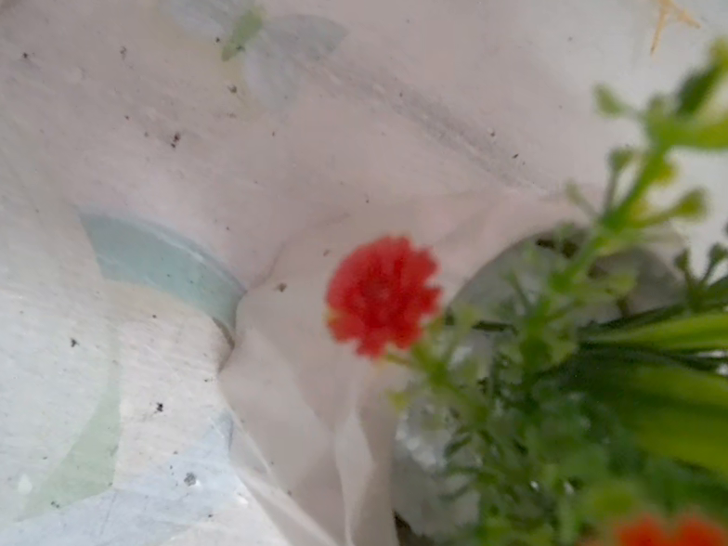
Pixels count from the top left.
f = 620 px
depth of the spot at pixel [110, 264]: 15.3 cm
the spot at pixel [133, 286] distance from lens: 15.5 cm
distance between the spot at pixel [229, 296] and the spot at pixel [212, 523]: 5.6 cm
